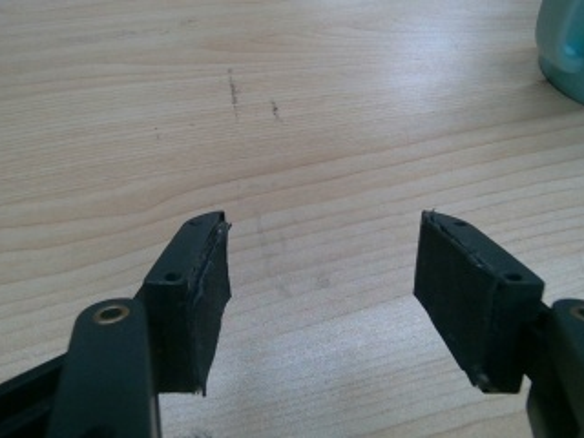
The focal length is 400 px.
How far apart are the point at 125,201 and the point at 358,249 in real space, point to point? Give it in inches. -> ~4.3 inches
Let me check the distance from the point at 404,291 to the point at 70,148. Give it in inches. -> 7.0 inches or so.
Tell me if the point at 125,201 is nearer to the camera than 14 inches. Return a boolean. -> True
